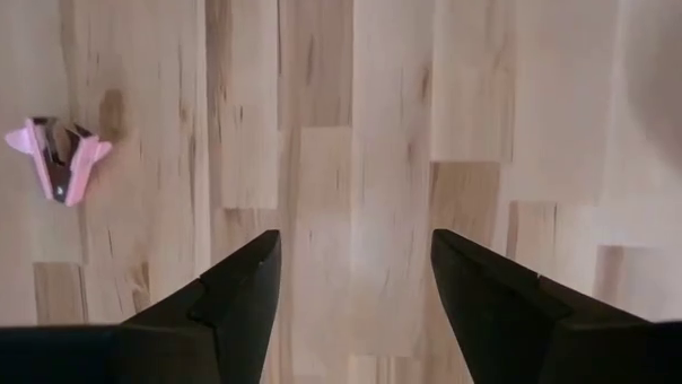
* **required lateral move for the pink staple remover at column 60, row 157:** left
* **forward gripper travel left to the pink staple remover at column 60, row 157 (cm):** 12
